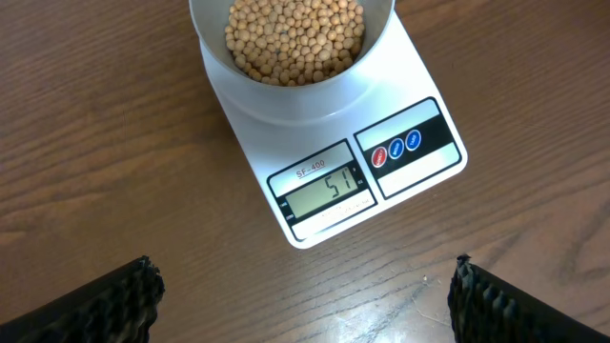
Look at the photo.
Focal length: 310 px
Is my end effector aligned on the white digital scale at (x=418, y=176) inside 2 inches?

nope

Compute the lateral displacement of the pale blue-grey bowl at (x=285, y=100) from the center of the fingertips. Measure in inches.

left by 0.6 inches

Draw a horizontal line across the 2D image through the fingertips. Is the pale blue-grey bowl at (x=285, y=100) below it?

nope

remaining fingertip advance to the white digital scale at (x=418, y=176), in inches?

5.4 inches

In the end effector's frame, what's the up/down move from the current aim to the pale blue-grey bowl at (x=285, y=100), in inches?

up by 1.0 inches

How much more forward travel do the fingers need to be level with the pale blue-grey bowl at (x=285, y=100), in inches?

5.3 inches

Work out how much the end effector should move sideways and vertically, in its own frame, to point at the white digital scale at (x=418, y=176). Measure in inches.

right by 3.3 inches / down by 1.3 inches

